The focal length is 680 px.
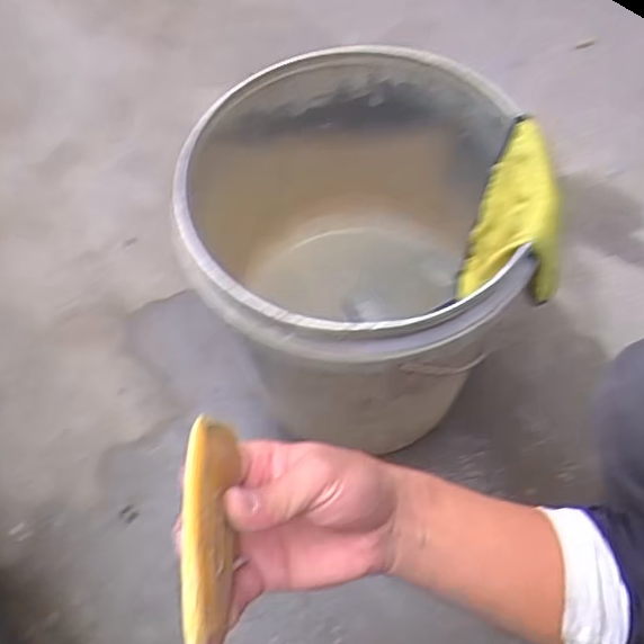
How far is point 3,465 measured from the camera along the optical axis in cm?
79.8

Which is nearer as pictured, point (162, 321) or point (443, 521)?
point (443, 521)

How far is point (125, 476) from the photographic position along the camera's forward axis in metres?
0.827

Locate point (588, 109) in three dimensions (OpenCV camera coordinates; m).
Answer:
(0.412, -0.329, 1.053)

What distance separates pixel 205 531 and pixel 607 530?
0.781 ft

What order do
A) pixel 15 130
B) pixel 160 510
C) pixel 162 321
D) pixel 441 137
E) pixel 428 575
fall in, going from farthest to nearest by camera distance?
pixel 15 130
pixel 162 321
pixel 160 510
pixel 441 137
pixel 428 575

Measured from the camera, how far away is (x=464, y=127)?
2.162 feet

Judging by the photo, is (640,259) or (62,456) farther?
(640,259)

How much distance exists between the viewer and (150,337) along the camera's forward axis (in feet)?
2.892

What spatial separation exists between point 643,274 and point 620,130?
25.7 centimetres

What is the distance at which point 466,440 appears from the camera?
32.35 inches

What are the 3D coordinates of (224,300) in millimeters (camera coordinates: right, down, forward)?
(-77, -17, 539)

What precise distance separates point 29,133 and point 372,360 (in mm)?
771

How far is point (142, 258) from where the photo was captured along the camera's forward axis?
0.989 metres

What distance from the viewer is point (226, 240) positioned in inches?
30.97

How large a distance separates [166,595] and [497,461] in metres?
0.417

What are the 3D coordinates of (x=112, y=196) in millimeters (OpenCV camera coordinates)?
(-307, -184, 994)

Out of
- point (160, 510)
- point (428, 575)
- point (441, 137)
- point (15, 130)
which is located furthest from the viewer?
point (15, 130)

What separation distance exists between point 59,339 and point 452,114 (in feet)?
1.949

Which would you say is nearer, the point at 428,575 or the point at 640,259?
the point at 428,575

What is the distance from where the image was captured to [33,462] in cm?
81.3

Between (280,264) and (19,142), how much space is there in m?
0.504

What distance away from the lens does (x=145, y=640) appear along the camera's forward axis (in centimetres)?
75.9
